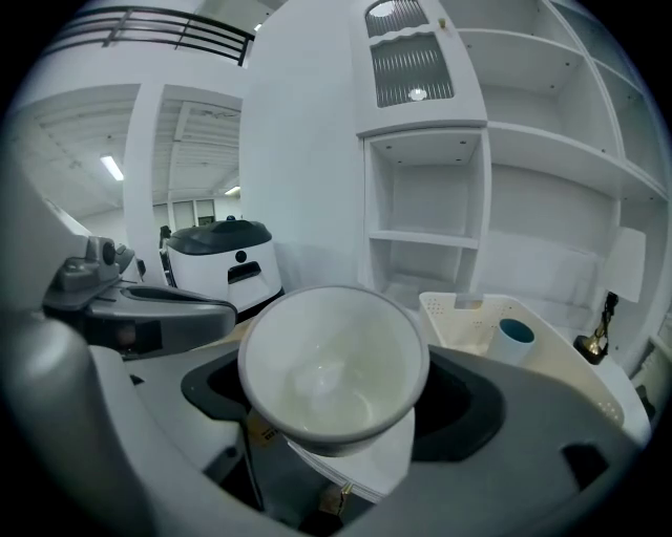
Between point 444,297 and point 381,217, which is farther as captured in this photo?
point 381,217

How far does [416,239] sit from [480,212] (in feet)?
0.512

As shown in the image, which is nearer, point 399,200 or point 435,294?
point 435,294

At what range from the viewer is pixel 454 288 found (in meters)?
0.490

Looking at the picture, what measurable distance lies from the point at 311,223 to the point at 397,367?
2.768 feet

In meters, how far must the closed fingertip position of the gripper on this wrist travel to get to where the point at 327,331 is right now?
0.012

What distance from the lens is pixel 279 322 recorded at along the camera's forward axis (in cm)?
9.3

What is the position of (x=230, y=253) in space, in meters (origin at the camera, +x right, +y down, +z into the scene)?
(-0.452, -0.058, 0.602)

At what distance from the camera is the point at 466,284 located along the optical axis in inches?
12.51

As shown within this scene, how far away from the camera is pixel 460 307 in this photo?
0.294 meters

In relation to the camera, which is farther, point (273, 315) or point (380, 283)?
point (380, 283)

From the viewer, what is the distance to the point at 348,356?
0.314 feet

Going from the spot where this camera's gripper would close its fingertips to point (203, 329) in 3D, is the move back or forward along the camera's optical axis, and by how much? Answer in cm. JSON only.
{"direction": "back", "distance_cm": 2.4}

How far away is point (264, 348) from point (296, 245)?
0.927 m

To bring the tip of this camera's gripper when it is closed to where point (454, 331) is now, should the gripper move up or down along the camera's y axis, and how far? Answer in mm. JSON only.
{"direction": "down", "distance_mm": 101}

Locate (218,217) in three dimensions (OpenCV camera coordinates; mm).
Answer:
(-3843, -1614, 4371)

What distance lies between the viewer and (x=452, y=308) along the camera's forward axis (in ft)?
0.980

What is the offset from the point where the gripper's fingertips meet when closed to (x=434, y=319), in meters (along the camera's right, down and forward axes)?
(0.223, 0.064, 0.205)

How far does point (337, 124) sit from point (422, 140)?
52.8 centimetres

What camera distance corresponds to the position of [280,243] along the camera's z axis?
1055 mm

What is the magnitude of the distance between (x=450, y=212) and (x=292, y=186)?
2.690 feet

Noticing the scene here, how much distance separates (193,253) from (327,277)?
646 mm

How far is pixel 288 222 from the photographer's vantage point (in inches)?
37.70

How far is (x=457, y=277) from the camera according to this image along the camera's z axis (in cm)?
46.7

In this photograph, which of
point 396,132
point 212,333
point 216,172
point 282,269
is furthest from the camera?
point 216,172

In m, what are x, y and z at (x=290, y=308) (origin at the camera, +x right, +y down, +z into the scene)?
(-0.030, 0.027, 0.098)

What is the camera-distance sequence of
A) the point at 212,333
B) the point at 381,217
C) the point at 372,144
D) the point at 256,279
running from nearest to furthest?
the point at 212,333, the point at 372,144, the point at 381,217, the point at 256,279
